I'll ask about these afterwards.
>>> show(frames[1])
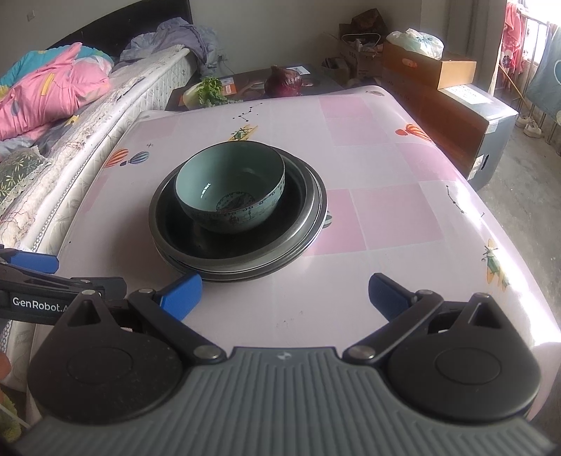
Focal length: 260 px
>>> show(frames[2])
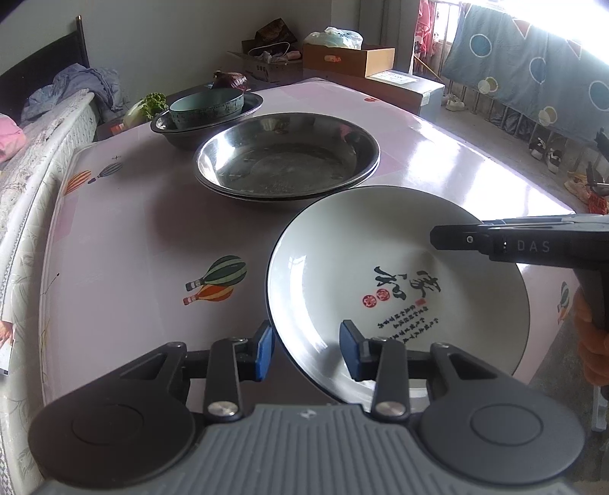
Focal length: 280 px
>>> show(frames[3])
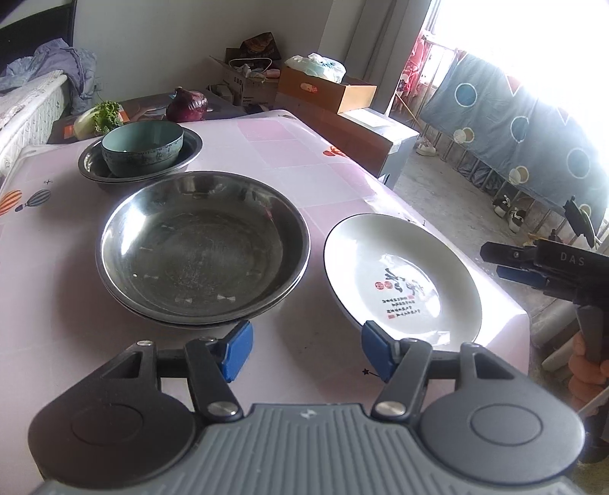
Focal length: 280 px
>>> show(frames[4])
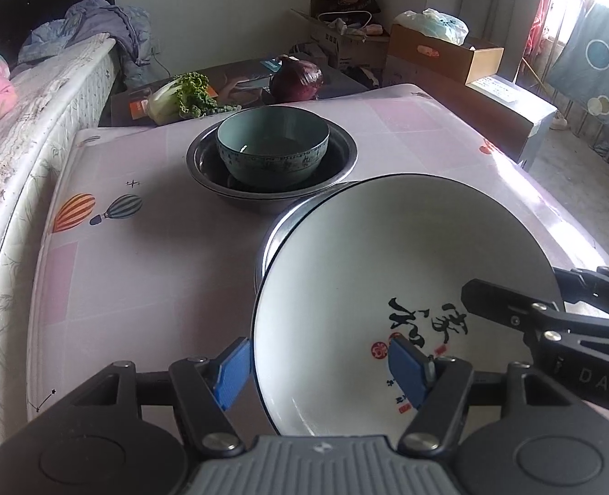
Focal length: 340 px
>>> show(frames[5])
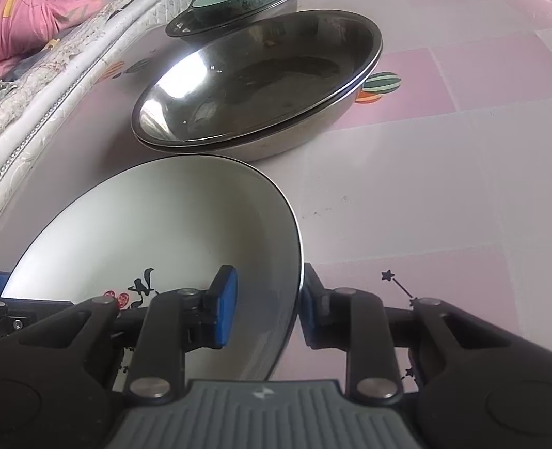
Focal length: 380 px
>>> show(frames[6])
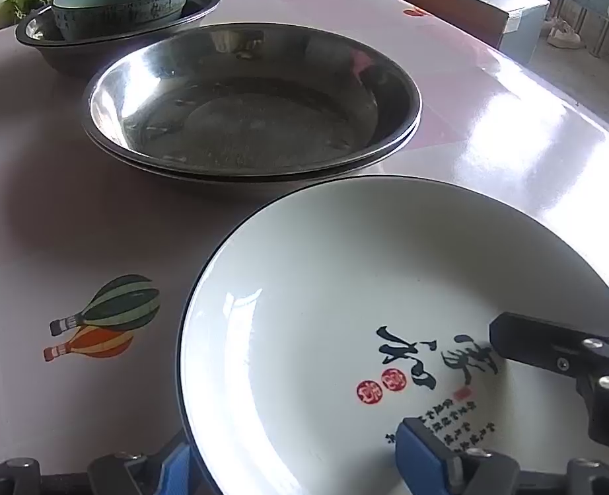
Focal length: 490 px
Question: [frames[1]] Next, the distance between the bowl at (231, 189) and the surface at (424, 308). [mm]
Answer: ~262 mm

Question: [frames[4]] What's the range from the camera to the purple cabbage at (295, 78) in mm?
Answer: ~553 mm

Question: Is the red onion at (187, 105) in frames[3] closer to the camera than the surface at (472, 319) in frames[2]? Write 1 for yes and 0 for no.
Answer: 0

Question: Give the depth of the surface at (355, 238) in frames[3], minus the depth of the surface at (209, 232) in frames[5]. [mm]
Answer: 121 mm

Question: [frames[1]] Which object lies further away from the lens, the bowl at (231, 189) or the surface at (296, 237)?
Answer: the bowl at (231, 189)

